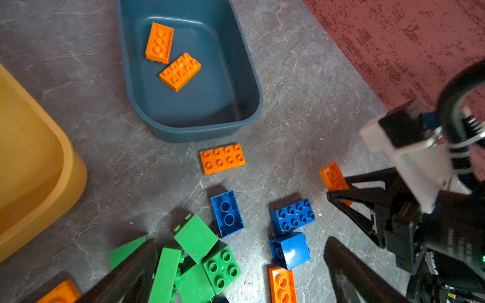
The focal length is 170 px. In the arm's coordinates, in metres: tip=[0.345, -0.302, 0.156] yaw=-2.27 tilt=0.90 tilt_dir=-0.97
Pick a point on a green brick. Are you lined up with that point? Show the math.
Green brick: at (196, 238)
Going straight down, the gripper lands at: (207, 237)
Offset right in the image ≈ -0.013 m
Offset up in the image ≈ 0.000 m
Image right, in the arm's axes = (cos(yaw), sin(yaw)) = (cos(-2.27), sin(-2.27)) = (-0.644, -0.765)
Image up, in the arm's axes = (-sin(yaw), cos(yaw)) = (0.765, -0.644)
Move = offset right * image right + offset up * image up = -0.013 * (-0.644, -0.765) + 0.000 * (0.765, -0.644) = (0.008, 0.010) m
Goal = tip + move = (0.345, -0.302) + (0.008, 0.010) = (0.353, -0.292) m
Length of the move = sqrt(0.008^2 + 0.010^2) = 0.013 m
Lined up (within 0.02 m)? 0.013 < 0.02, so yes
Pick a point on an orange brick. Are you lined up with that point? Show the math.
Orange brick: at (159, 45)
Going straight down, the gripper lands at: (207, 237)
Offset right in the image ≈ -0.090 m
Offset up in the image ≈ 0.255 m
Image right, in the arm's axes = (cos(yaw), sin(yaw)) = (cos(-2.27), sin(-2.27)) = (-0.644, -0.765)
Image up, in the arm's axes = (-sin(yaw), cos(yaw)) = (0.765, -0.644)
Move = offset right * image right + offset up * image up = -0.090 * (-0.644, -0.765) + 0.255 * (0.765, -0.644) = (0.253, -0.095) m
Goal = tip + move = (0.345, -0.302) + (0.253, -0.095) = (0.598, -0.397) m
Length of the move = sqrt(0.253^2 + (-0.095)^2) = 0.270 m
Lined up (within 0.02 m)? 0.270 >= 0.02, so no
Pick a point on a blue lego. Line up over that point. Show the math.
Blue lego: at (226, 213)
Going straight down, the gripper lands at: (207, 237)
Offset right in the image ≈ 0.026 m
Offset up in the image ≈ 0.024 m
Image right, in the arm's axes = (cos(yaw), sin(yaw)) = (cos(-2.27), sin(-2.27)) = (-0.644, -0.765)
Image up, in the arm's axes = (-sin(yaw), cos(yaw)) = (0.765, -0.644)
Move = offset right * image right + offset up * image up = 0.026 * (-0.644, -0.765) + 0.024 * (0.765, -0.644) = (0.002, -0.035) m
Goal = tip + move = (0.345, -0.302) + (0.002, -0.035) = (0.347, -0.337) m
Length of the move = sqrt(0.002^2 + (-0.035)^2) = 0.035 m
Lined up before moving (within 0.02 m)? 0.035 >= 0.02, so no
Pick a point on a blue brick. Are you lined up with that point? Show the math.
Blue brick: at (293, 216)
Going straight down, the gripper lands at: (207, 237)
Offset right in the image ≈ 0.127 m
Offset up in the image ≈ 0.022 m
Image right, in the arm's axes = (cos(yaw), sin(yaw)) = (cos(-2.27), sin(-2.27)) = (-0.644, -0.765)
Image up, in the arm's axes = (-sin(yaw), cos(yaw)) = (0.765, -0.644)
Move = offset right * image right + offset up * image up = 0.127 * (-0.644, -0.765) + 0.022 * (0.765, -0.644) = (-0.065, -0.111) m
Goal = tip + move = (0.345, -0.302) + (-0.065, -0.111) = (0.280, -0.413) m
Length of the move = sqrt((-0.065)^2 + (-0.111)^2) = 0.129 m
Lined up (within 0.02 m)? 0.129 >= 0.02, so no
